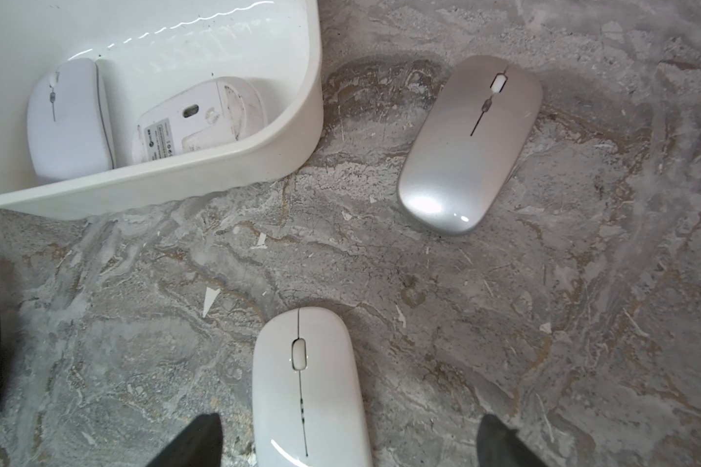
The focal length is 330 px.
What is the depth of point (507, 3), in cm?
23.2
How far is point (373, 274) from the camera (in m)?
0.208
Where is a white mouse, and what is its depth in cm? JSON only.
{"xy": [68, 111], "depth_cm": 23.7}
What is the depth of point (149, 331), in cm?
22.2
